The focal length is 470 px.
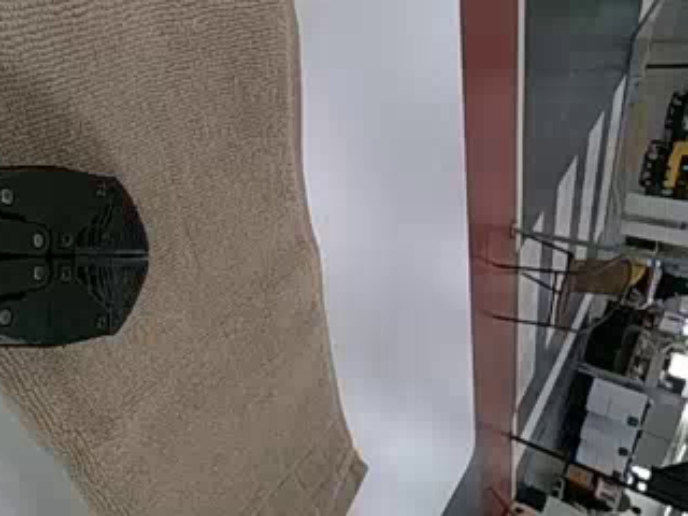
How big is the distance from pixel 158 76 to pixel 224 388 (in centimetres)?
17.8

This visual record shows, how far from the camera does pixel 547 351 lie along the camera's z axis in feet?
18.434

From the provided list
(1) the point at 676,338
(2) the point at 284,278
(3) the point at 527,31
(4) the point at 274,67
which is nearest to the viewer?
(4) the point at 274,67

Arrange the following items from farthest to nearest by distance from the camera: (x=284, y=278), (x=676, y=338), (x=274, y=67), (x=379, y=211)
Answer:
(x=676, y=338) → (x=379, y=211) → (x=284, y=278) → (x=274, y=67)

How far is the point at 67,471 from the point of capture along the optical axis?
209 millimetres

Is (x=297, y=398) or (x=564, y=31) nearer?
(x=297, y=398)

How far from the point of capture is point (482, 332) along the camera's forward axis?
11.744ft

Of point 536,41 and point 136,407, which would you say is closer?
point 136,407

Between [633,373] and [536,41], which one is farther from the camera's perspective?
[633,373]

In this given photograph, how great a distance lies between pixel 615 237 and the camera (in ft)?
24.152

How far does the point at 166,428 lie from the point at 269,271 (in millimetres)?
106

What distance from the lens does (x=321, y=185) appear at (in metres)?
0.316

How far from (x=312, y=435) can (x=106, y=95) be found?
29.3cm

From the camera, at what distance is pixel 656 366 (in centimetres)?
766.4

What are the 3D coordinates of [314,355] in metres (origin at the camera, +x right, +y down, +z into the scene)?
(-0.023, 0.074, 0.350)

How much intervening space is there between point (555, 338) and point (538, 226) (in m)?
2.264

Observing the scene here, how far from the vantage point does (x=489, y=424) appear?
4.366 m

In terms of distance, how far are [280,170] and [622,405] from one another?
8.917 meters

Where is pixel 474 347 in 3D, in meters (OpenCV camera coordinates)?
(0.942, 0.656, 3.513)

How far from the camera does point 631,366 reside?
307.01 inches

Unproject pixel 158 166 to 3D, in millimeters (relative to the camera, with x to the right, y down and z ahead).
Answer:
(-88, -43, 213)

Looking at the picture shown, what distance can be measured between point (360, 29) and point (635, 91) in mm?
7179

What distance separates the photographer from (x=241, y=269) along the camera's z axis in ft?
0.878
